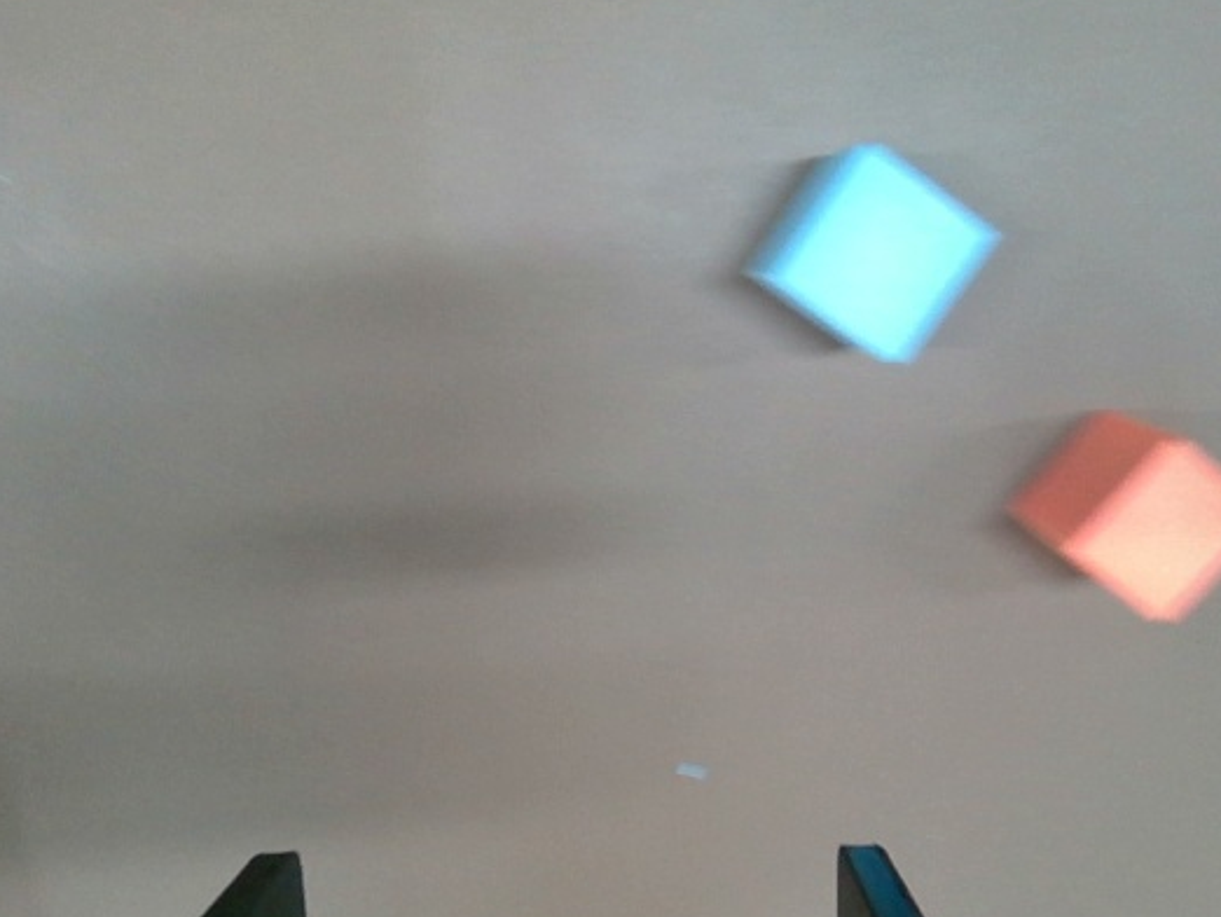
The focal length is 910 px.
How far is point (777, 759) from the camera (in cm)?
47.5
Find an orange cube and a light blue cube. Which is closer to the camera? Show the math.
Orange cube: pixel (1142, 513), depth ≈ 37.8 cm
Light blue cube: pixel (871, 253), depth ≈ 34.1 cm
Comparison: 34.1 < 37.8
Closer: light blue cube
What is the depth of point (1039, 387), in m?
0.417
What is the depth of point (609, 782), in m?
0.475
